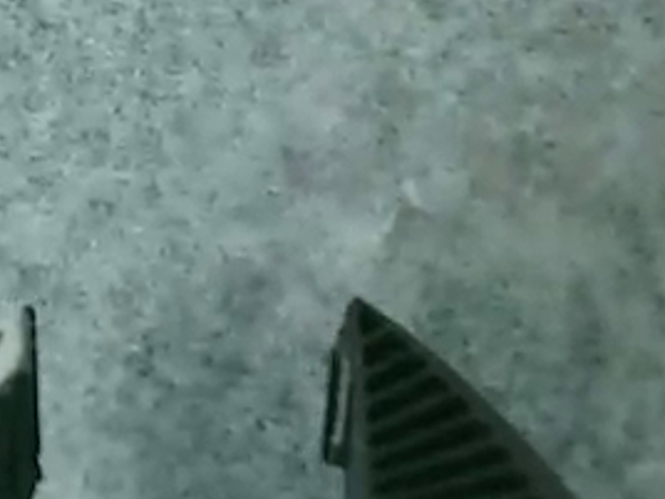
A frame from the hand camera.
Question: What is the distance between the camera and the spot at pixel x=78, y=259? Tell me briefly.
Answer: Roughly 6.3 in.

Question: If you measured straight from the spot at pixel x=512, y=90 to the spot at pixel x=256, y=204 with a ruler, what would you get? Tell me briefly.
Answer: Best guess: 1.7 in.

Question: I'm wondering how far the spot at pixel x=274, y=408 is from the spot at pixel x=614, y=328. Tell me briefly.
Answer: ~1.9 in

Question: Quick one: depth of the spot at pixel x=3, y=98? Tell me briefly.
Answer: The camera is 6.4 in from the spot at pixel x=3, y=98.

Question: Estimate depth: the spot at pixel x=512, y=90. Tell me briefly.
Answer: Around 6.8 in.

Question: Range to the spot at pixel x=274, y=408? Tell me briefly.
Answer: It's 6.3 in away.

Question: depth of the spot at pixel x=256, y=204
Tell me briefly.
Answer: Estimated at 6.5 in.

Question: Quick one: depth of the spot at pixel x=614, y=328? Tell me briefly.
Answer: The camera is 6.6 in from the spot at pixel x=614, y=328.

